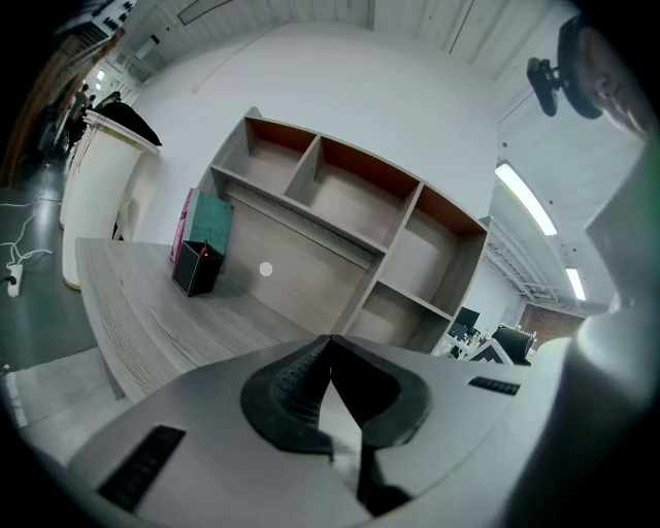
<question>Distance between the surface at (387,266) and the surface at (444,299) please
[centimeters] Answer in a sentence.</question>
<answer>From the surface at (387,266) to the surface at (444,299) it is 20.8 cm.</answer>
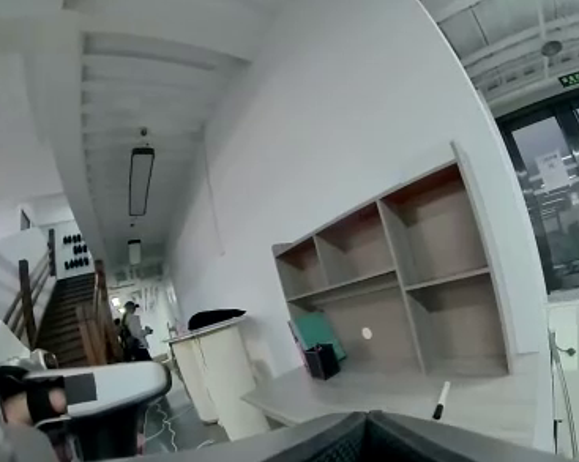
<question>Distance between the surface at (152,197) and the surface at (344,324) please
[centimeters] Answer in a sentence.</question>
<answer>From the surface at (152,197) to the surface at (344,324) it is 326.2 cm.</answer>
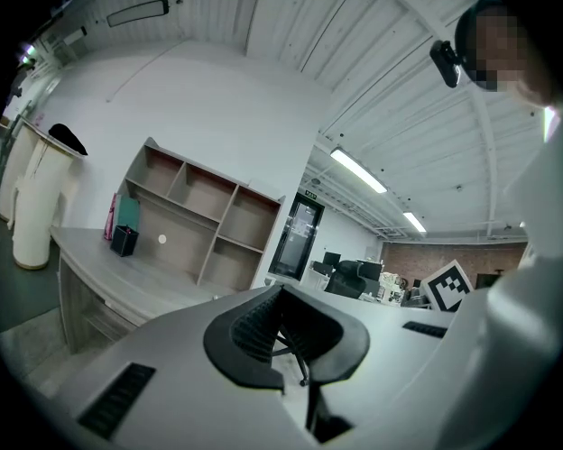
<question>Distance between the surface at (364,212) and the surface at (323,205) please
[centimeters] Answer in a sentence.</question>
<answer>From the surface at (364,212) to the surface at (323,205) it is 129.1 cm.</answer>
